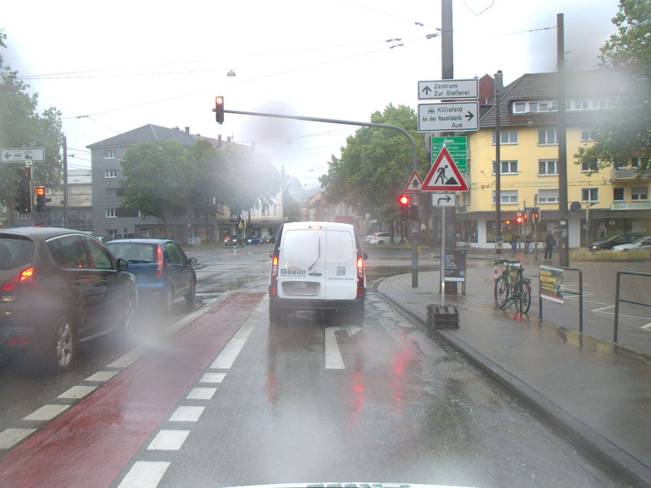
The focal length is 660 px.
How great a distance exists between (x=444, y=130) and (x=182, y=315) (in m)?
9.70

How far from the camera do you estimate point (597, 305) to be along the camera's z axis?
1830 centimetres

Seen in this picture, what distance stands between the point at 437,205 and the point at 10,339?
7014 millimetres

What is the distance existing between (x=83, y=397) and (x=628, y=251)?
40462mm

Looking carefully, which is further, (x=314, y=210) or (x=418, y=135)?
(x=418, y=135)

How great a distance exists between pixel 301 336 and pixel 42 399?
5.21 m

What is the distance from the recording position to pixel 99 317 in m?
8.21

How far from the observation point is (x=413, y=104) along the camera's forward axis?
19.0 meters

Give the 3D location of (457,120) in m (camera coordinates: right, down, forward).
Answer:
(3.82, -3.38, 18.95)

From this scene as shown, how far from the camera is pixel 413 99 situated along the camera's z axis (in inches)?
749

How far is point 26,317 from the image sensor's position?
6698mm

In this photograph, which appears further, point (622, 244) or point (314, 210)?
point (622, 244)

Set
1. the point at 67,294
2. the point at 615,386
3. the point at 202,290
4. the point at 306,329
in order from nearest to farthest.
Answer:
the point at 615,386
the point at 67,294
the point at 306,329
the point at 202,290

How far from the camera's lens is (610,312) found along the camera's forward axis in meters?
16.9

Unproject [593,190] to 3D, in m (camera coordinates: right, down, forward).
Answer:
(25.32, -4.86, 62.16)

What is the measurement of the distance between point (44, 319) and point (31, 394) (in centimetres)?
73

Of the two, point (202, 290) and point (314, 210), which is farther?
point (202, 290)

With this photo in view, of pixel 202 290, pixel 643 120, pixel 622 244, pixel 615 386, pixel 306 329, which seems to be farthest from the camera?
pixel 622 244

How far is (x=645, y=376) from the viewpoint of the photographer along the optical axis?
23.3 feet

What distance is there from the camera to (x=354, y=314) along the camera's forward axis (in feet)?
37.9

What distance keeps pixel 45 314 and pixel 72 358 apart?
0.89 m

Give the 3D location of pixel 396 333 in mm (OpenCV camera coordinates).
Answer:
(1204, 1444, 11102)

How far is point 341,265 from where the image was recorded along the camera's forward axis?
11374mm
